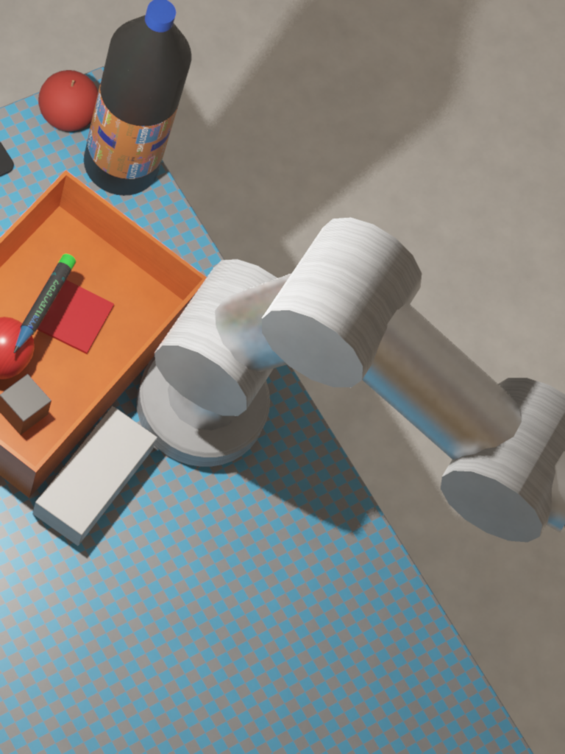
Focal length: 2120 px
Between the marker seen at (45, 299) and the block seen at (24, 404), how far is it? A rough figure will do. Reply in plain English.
The 3D distance between the block seen at (24, 404) and the marker seen at (45, 299) comes to 0.1 m.
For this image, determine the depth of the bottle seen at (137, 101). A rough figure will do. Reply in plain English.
The bottle seen at (137, 101) sits 2.2 m from the camera.
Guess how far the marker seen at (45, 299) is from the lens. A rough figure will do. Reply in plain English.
From the viewpoint of this photo, the marker seen at (45, 299) is 2.3 m away.
